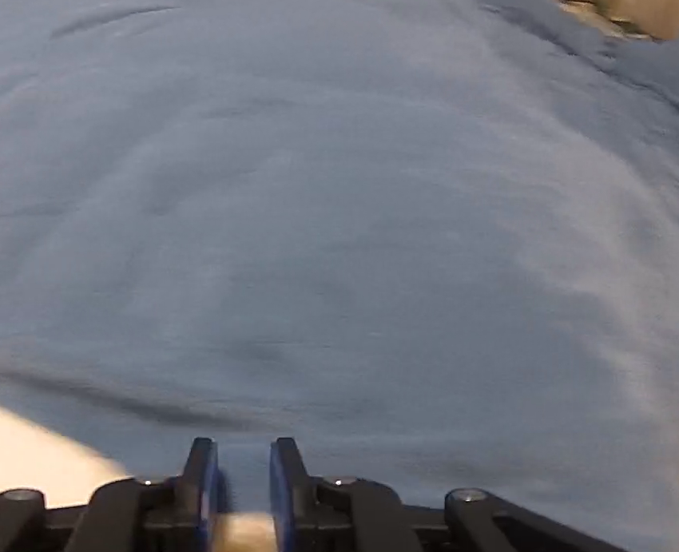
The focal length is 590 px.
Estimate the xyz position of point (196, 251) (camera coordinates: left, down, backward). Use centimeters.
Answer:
(5.1, -0.9, -20.8)

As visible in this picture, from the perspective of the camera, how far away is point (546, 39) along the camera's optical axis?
1100mm

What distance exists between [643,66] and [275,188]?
3.830 ft

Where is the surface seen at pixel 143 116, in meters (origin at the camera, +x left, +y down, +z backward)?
(0.101, -0.085, -0.292)

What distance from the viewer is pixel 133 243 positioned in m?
0.206

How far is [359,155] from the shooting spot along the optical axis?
277 millimetres

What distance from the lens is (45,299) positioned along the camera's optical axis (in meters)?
0.178

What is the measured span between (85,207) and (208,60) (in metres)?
0.189

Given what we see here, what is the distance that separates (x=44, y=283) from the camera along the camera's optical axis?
0.603 ft

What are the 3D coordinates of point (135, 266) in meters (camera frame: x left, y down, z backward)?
(0.070, -0.004, -0.197)

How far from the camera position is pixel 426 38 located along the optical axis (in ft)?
1.607

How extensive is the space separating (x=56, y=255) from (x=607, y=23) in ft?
4.795

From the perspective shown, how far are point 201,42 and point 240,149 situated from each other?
18.3 cm

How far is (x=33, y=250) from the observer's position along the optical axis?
0.640ft

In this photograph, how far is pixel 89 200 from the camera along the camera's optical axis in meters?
0.224

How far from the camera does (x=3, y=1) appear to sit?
47.6cm
